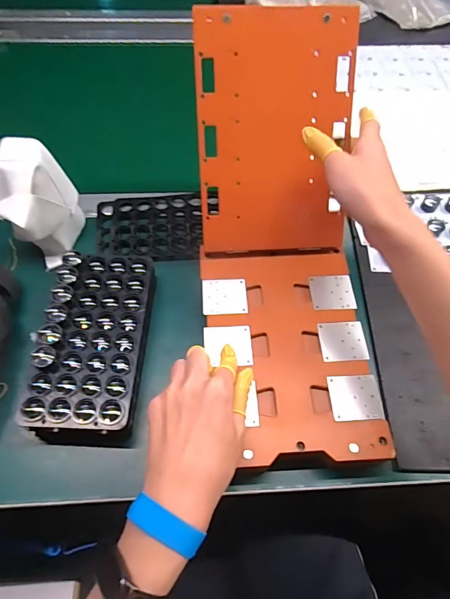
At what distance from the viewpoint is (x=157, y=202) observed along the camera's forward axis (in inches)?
21.85

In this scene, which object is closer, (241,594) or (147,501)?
(147,501)

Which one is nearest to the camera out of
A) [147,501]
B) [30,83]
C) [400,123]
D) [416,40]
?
[147,501]

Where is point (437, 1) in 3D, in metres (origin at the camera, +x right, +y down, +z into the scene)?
(0.422, -0.590, 0.803)

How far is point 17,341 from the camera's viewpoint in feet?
1.437

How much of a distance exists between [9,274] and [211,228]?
0.244 meters

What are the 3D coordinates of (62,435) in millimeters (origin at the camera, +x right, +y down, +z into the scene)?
(-154, 129, 383)

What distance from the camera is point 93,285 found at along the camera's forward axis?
0.446 m

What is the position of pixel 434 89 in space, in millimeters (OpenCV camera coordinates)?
(356, -356, 686)

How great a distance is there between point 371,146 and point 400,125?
35.5cm

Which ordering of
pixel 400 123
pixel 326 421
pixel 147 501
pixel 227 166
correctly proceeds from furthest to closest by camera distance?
1. pixel 400 123
2. pixel 227 166
3. pixel 326 421
4. pixel 147 501

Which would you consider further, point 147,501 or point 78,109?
point 78,109

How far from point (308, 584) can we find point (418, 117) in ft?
2.240

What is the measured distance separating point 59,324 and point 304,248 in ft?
0.921

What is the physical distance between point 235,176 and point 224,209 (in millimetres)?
37

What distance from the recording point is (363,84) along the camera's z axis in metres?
0.686

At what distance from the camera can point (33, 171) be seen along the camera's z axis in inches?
16.88

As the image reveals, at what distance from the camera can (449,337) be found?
0.989 feet

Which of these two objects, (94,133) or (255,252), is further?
(94,133)

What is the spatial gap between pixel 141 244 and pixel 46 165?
0.134m

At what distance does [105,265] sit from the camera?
1.505 ft

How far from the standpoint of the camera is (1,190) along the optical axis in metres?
0.432

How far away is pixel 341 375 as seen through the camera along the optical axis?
39.6cm
